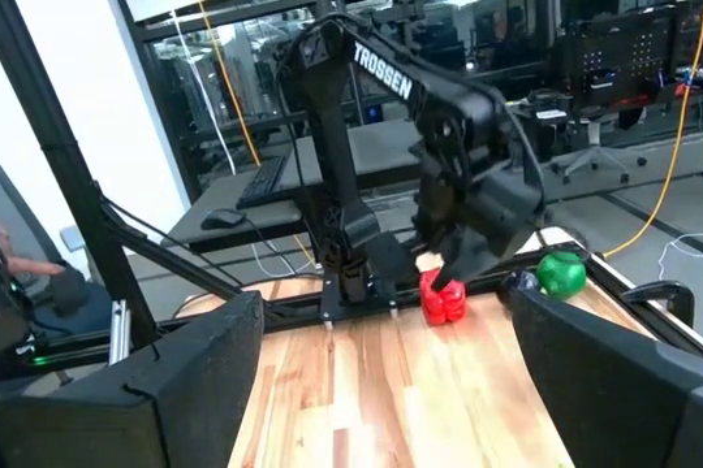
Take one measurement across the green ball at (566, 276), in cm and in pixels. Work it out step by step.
Physical size: about 6.5 cm
Endpoints: (537, 276), (585, 276)
Size in the image = 585 - 537 = 48 px
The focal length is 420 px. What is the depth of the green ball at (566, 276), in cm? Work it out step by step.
Distance = focal length * physical size / size in the image = 420 * 6.5 / 48 = 56.9 cm
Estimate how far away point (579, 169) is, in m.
3.453
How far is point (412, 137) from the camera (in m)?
1.226
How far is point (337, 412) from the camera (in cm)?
50.7
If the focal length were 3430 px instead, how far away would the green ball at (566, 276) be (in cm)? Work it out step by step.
Distance = focal length * physical size / size in the image = 3430 * 6.5 / 48 = 464.5 cm
